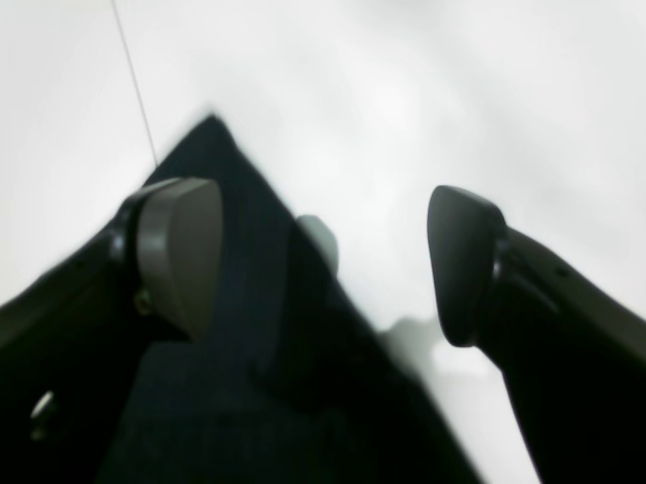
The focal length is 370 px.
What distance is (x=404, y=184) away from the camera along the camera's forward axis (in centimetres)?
16.2

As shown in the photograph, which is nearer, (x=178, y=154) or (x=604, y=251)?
(x=604, y=251)

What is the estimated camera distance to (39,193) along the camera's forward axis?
22.8 centimetres

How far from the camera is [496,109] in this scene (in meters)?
0.151

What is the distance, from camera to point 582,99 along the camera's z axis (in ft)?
0.466

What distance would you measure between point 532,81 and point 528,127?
18mm

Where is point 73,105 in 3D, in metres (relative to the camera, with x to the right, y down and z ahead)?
(-0.148, -0.081, 0.217)

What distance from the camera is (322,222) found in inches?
6.85

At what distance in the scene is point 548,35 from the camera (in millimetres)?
145

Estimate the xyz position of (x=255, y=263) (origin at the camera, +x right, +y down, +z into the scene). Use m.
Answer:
(-0.034, 0.011, 0.185)

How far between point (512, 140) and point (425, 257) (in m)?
0.058

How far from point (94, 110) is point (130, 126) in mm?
29

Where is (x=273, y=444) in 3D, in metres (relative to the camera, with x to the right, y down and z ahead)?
(-0.025, 0.101, 0.183)

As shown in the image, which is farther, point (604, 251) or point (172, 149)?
point (172, 149)

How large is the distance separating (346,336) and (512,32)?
0.471ft

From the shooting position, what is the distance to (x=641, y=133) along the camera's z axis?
0.137m

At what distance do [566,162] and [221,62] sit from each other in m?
0.164

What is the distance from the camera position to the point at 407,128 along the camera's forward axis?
0.529 ft

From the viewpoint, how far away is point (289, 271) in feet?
0.589

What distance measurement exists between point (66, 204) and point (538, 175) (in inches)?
9.92
